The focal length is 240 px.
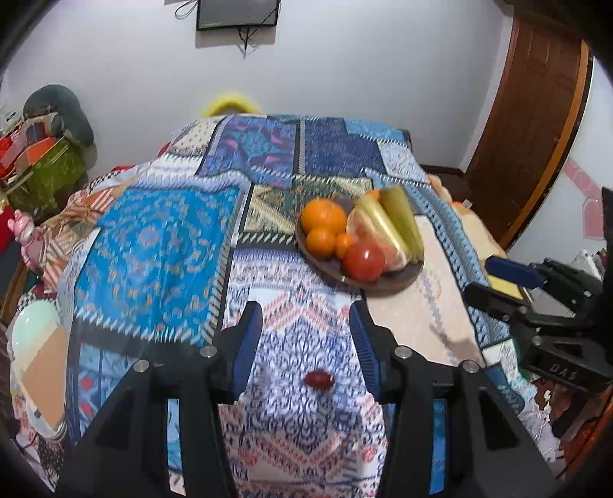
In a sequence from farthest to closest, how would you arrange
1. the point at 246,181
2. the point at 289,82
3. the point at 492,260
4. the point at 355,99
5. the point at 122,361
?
the point at 355,99 → the point at 289,82 → the point at 246,181 → the point at 122,361 → the point at 492,260

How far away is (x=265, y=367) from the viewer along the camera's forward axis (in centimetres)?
20.9

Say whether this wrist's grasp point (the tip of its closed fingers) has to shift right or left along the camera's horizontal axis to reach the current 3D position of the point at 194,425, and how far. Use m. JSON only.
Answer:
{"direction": "left", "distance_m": 0.029}

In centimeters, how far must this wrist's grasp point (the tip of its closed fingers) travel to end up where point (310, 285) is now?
15.3

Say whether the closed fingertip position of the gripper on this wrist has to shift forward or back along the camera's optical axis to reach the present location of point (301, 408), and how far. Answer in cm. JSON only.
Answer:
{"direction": "forward", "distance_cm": 5.1}

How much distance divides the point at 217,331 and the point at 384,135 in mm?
631

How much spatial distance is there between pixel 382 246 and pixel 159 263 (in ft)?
0.91

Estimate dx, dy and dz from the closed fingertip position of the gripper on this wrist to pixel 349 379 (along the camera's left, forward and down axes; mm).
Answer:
(-43, 77, 98)

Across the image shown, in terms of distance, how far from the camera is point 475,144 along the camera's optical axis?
165.2 cm

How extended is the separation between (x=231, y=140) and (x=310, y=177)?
0.19m

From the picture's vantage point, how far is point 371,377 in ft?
0.23

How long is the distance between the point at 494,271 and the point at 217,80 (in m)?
1.36

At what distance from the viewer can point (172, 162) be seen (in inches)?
15.84

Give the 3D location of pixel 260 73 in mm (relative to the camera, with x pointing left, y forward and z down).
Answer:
(249, 994, -931)

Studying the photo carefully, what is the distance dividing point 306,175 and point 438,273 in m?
0.31

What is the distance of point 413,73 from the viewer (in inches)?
44.76

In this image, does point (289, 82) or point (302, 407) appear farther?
point (289, 82)

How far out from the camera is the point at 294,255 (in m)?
0.31

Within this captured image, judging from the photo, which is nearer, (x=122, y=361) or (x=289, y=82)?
(x=122, y=361)

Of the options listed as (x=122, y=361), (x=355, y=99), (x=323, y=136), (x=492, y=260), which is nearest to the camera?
(x=492, y=260)

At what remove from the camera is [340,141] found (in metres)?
0.55

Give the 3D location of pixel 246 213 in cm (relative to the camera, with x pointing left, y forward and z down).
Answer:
(9.3, 35.5, -5.3)

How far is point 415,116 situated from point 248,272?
5.696 ft

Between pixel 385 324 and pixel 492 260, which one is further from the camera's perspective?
pixel 385 324

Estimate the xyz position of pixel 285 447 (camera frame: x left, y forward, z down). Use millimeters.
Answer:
(19, 148, 173)

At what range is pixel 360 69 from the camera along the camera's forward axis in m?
1.09

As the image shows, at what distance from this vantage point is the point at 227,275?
274 mm
